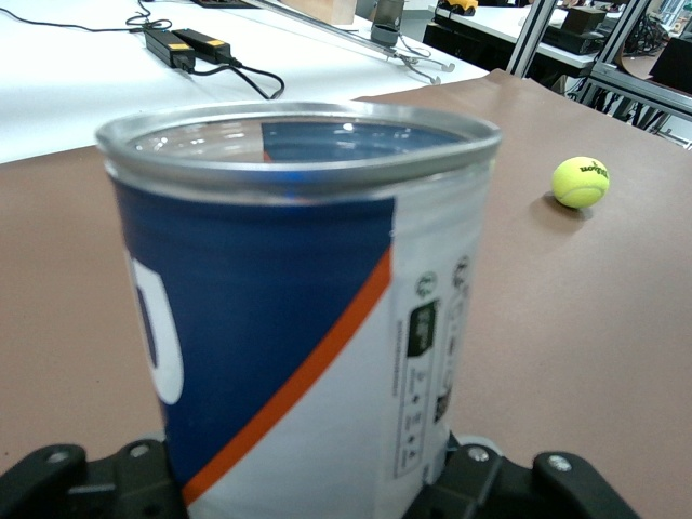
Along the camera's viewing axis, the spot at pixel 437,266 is 3.0 in out.
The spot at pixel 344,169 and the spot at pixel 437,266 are 1.0 in apart.
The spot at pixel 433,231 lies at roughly 2.9 in from the camera.
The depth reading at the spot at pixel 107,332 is 11.5 in.
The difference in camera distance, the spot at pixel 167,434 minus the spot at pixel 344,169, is 1.3 in.
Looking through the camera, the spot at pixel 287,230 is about 2.5 in away.
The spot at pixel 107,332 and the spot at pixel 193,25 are 33.6 in apart.
